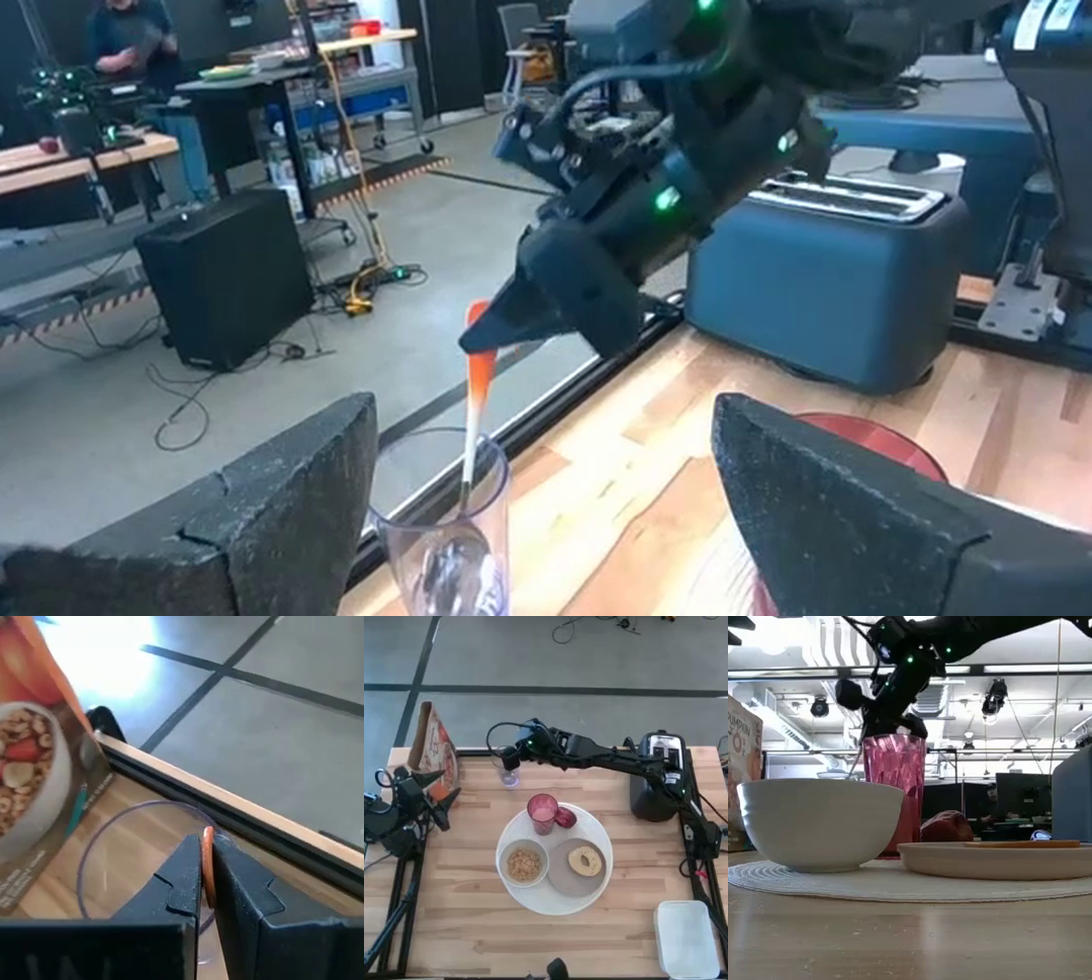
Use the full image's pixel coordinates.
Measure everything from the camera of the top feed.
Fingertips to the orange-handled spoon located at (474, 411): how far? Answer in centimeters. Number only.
26.7

